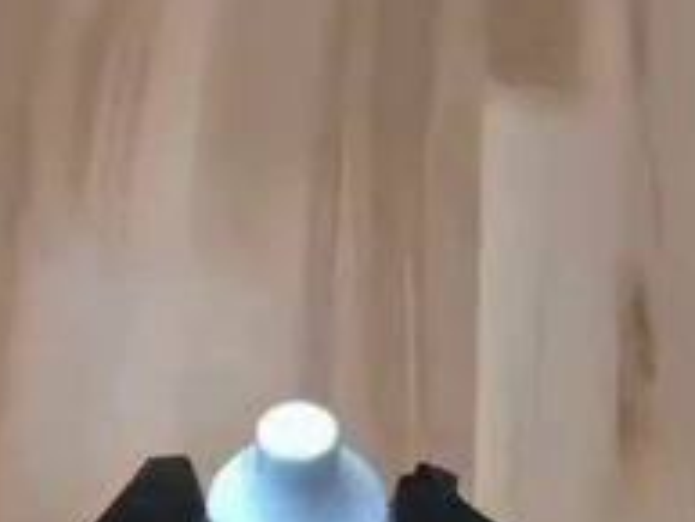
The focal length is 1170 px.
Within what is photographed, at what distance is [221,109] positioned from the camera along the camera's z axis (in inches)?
13.69

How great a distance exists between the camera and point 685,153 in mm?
389

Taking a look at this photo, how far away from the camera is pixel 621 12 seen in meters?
0.398

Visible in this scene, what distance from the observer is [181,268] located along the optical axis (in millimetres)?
331

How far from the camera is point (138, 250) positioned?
32.9 cm

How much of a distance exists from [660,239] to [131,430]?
6.96 inches

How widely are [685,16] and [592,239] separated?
0.089 m

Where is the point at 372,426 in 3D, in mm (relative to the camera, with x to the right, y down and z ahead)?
(6, 48, 334)

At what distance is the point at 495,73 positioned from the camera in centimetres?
37.9

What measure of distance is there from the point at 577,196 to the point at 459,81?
0.052 m

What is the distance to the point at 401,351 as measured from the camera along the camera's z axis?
34.3 cm

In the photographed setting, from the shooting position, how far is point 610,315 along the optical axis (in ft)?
1.201

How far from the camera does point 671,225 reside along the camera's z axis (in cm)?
38.0

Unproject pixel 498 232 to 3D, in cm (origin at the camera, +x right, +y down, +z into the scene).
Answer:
(4.5, -0.8, 36.3)

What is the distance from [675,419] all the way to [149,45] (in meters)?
0.193

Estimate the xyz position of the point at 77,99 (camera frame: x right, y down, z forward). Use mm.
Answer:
(-79, -47, 336)
